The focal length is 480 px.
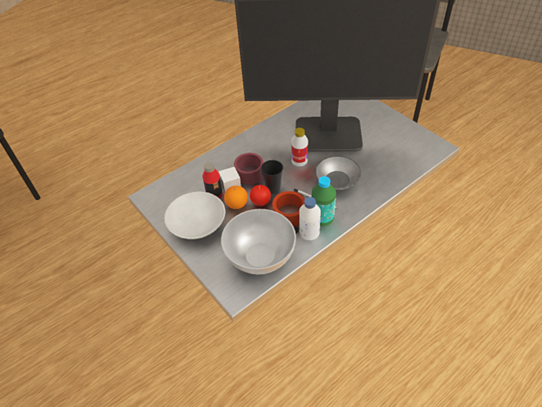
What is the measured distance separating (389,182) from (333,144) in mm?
229

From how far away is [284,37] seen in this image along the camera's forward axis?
136.2cm

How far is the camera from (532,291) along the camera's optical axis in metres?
2.087

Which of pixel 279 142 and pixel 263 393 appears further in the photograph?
pixel 263 393

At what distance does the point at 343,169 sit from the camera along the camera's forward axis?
1.506m

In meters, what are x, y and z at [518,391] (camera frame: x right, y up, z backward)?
(0.931, -0.705, -1.815)

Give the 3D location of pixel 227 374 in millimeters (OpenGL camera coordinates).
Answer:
(-170, -673, -1905)

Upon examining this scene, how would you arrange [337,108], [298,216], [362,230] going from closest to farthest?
1. [298,216]
2. [337,108]
3. [362,230]

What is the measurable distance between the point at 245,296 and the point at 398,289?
1093mm

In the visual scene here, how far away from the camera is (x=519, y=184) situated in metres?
2.497

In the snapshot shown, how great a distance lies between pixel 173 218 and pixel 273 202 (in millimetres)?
292

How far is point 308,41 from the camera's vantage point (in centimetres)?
136.8

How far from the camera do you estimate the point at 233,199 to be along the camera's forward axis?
4.541 feet

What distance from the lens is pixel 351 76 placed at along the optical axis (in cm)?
144.9

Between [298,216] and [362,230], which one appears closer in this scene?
[298,216]

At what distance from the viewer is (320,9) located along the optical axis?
4.253 feet

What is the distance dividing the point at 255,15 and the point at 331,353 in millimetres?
1310
